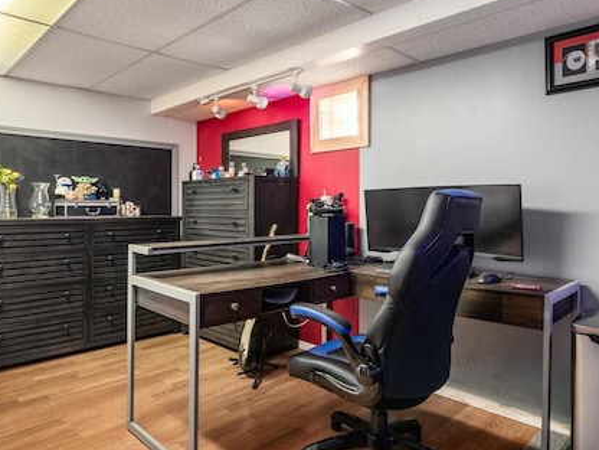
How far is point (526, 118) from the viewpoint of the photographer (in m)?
2.76

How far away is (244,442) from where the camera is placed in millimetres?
2309

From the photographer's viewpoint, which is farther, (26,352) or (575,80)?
(26,352)

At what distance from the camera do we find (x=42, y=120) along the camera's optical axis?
369 cm

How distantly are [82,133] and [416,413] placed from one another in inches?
138

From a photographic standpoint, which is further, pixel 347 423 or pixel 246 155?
pixel 246 155

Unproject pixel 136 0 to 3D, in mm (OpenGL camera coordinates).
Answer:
(-869, 1185, -2335)

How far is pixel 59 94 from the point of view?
12.4 ft

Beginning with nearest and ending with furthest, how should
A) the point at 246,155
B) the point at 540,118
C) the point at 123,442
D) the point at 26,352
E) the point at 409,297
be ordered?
the point at 409,297
the point at 123,442
the point at 540,118
the point at 26,352
the point at 246,155

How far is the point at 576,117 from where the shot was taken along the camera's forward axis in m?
2.62

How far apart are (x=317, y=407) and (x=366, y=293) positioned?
777mm

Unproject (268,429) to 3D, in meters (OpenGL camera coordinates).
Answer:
(-0.18, -1.13, -2.46)

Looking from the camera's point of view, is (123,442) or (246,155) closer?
(123,442)

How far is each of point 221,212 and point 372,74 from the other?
1653mm

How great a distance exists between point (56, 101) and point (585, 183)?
12.8 ft

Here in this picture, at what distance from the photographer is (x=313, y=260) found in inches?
111

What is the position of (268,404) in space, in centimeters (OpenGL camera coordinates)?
(-20, -112, -278)

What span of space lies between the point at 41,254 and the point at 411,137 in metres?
2.87

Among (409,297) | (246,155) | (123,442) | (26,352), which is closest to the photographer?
(409,297)

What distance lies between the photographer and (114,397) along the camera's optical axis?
2739 millimetres

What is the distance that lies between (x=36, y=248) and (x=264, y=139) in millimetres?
2160

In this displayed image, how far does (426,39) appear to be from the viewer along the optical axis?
273cm

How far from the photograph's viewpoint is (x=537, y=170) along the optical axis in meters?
2.73
